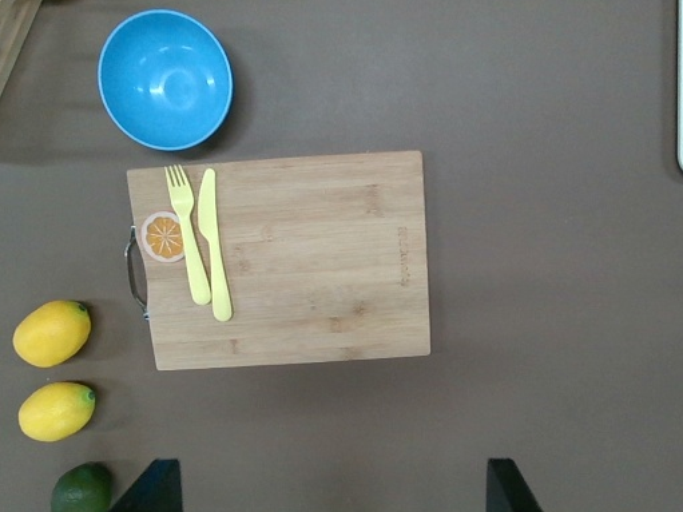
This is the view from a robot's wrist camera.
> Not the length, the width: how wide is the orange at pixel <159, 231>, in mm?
46 millimeters
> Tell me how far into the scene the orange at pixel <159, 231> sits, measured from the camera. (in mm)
582 millimeters
